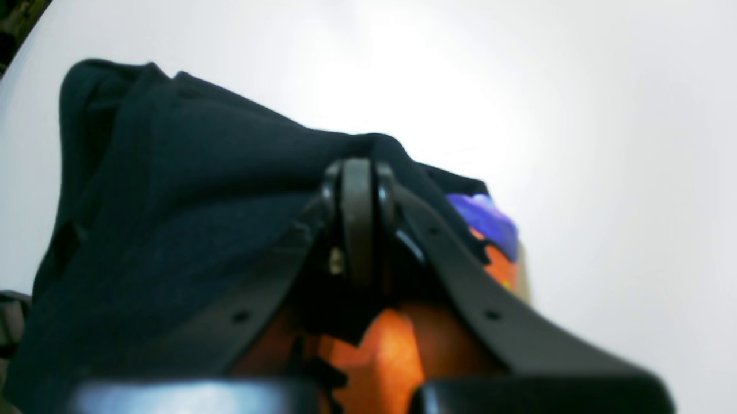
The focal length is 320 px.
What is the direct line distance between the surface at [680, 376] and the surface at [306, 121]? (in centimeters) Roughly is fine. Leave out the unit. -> 17
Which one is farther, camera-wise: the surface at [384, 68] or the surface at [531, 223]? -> surface at [384, 68]
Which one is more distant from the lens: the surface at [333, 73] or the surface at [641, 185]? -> surface at [333, 73]
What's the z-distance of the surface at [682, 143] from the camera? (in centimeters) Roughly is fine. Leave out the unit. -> 10
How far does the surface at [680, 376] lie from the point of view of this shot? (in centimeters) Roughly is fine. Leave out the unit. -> 9
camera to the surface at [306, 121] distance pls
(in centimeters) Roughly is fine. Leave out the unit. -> 16
